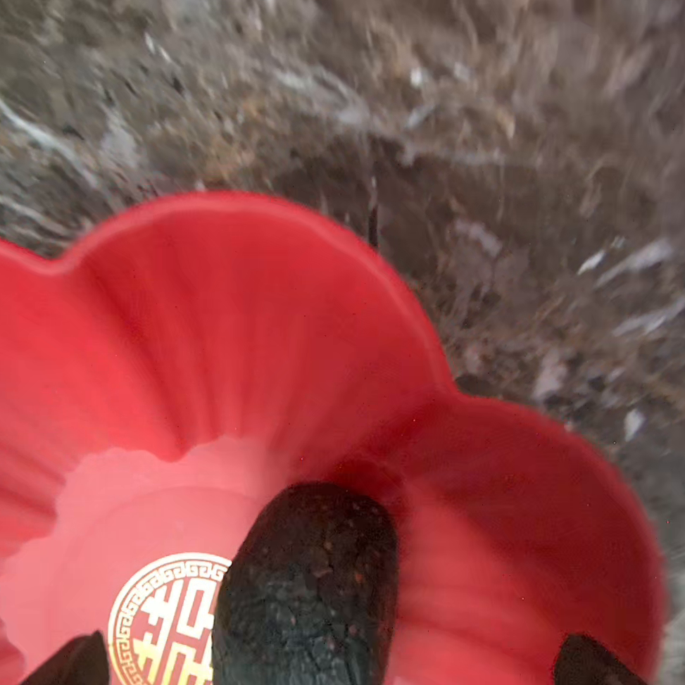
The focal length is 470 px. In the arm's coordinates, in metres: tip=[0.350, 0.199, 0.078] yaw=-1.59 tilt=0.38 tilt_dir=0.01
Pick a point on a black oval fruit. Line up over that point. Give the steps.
Black oval fruit: pixel (306, 635)
Where the gripper would land: (329, 622)
Gap right in the picture: about -0.006 m
Gap up in the picture: about -0.003 m
Picture right, in the arm's axes = (cos(yaw), sin(yaw)) = (cos(-1.59), sin(-1.59)) = (-0.019, -1.000)
Picture up, in the arm's axes = (-sin(yaw), cos(yaw)) = (1.000, -0.019)
Move = gap right * picture right + gap up * picture up = -0.006 * (-0.019, -1.000) + (-0.003) * (1.000, -0.019) = (-0.003, 0.006) m
New position = tip + move = (0.350, 0.199) + (-0.003, 0.006) = (0.347, 0.205) m
Length of the move = sqrt((-0.003)^2 + 0.006^2) = 0.007 m
Lined up already (within 0.02 m)? 0.007 < 0.02, so yes
